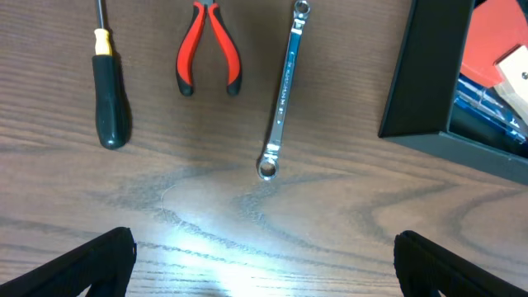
Which way would a fan aimed from the wrench near <268, 160> at the screwdriver near <112, 116> push the air, left or right as seen by the camera? -> left
If a tool sweeps the wrench near <268, 160> rightward in the camera image, does the wrench near <268, 160> get closer to the screwdriver near <112, 116>? -> no
